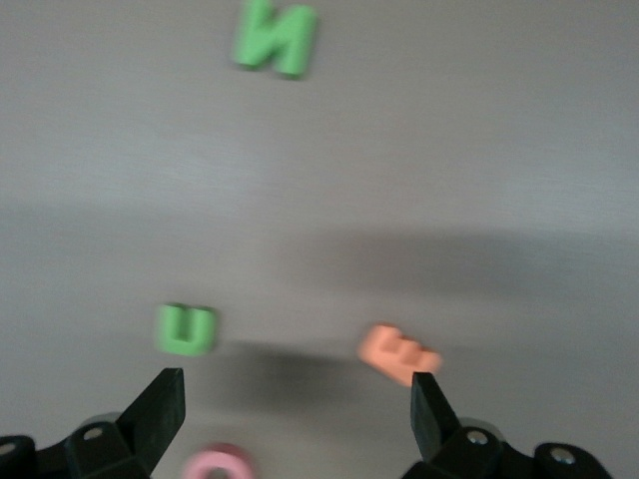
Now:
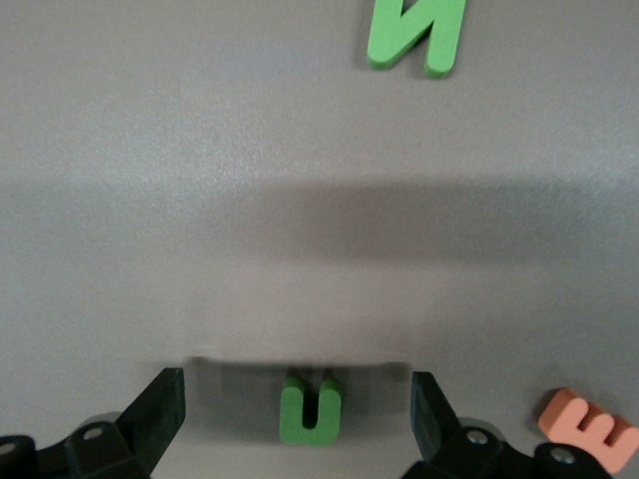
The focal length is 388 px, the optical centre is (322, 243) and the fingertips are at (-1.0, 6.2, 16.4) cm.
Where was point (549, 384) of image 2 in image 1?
[372, 318]
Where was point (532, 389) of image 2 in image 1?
[358, 322]
